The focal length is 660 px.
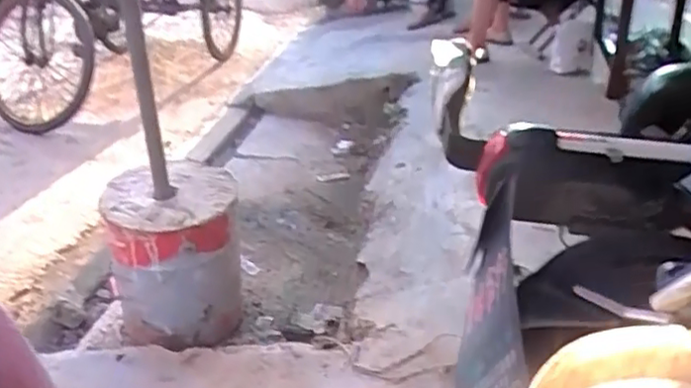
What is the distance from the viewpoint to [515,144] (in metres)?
0.943

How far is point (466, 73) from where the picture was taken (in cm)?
101.0

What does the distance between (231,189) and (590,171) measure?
0.813 metres

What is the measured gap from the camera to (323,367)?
1.208m

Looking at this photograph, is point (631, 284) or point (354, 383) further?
point (354, 383)

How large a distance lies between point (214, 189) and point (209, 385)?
1.591 ft

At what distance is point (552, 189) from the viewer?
1.005 metres

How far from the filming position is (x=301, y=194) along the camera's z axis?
234.0 centimetres

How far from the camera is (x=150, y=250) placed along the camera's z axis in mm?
1355

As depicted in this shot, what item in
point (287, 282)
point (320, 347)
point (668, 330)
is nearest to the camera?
point (668, 330)

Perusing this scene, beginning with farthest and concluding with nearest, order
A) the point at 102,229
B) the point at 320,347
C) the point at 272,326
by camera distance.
1. the point at 102,229
2. the point at 272,326
3. the point at 320,347

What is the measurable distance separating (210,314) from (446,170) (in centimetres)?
80.9

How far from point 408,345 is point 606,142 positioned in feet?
1.734

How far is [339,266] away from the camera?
1816 mm

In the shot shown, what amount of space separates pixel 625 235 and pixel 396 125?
1616 mm

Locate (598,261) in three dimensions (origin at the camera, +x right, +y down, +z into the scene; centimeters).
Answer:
(34.9, 9.4, 90.6)

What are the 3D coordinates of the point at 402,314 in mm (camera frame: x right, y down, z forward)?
(120, 254, 1383)

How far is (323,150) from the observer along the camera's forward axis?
2.940 metres

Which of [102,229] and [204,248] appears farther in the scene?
[102,229]

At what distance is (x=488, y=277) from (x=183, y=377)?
0.663m

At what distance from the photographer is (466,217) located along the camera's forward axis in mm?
1576

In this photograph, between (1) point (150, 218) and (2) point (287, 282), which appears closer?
(1) point (150, 218)

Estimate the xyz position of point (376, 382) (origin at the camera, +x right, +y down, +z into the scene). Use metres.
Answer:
(0.054, 0.329, 1.144)
